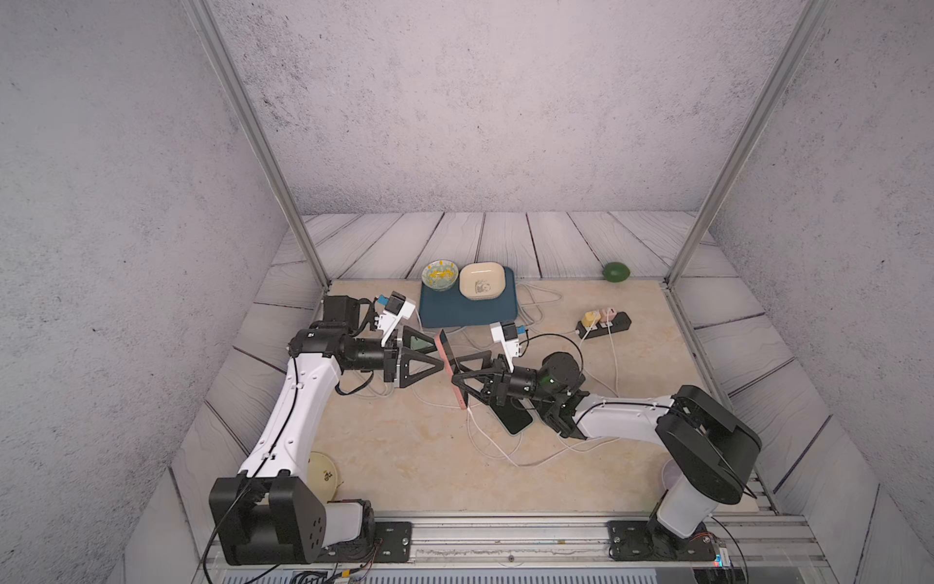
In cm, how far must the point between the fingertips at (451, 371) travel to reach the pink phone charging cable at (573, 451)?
39.4
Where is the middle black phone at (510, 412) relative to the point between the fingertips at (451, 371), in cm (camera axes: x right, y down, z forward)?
13.0, 14.1, 21.8
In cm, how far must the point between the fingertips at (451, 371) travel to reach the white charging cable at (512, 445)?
31.4
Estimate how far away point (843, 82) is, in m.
0.68
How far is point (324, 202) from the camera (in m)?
1.05
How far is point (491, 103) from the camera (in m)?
0.86
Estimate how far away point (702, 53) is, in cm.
78.2
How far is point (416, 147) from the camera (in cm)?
93.8
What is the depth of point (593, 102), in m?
0.86
